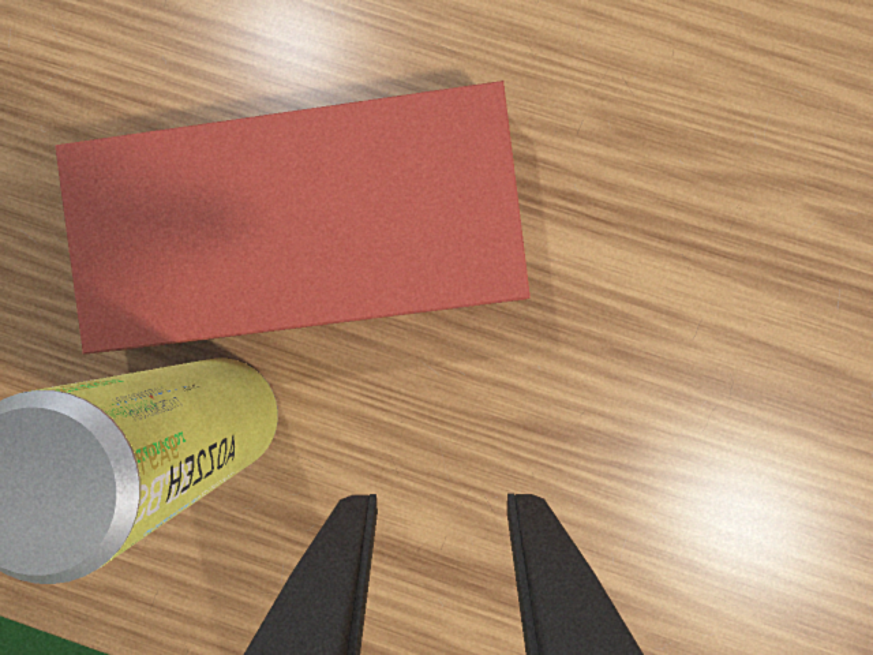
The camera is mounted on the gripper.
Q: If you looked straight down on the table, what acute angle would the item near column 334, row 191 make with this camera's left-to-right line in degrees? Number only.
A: 7
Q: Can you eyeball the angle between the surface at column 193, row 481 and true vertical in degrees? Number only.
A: 0
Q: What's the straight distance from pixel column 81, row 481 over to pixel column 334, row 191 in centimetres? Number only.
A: 14.5
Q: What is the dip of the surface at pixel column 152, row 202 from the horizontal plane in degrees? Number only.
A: 0
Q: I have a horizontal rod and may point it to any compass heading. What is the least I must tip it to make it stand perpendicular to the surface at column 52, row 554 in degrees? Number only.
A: 90
